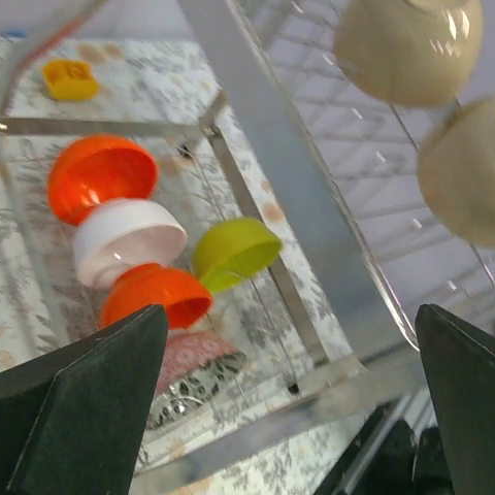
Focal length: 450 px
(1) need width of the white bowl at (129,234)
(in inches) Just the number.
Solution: 2.6
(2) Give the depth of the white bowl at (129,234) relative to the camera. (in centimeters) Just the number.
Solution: 40.6
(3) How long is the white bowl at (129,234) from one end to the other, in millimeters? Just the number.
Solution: 96
